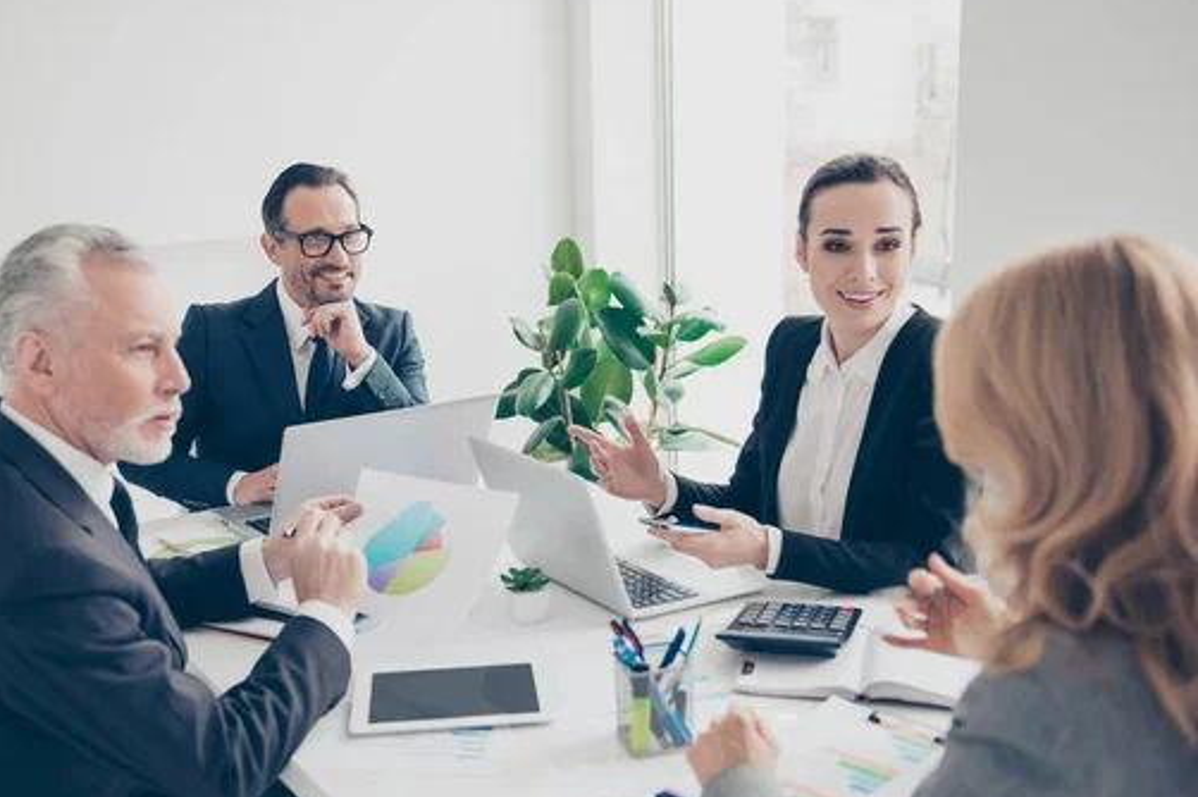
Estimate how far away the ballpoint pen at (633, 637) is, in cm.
158.3
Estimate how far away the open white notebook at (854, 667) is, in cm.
165.7
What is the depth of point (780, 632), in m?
1.788
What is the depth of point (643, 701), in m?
1.530
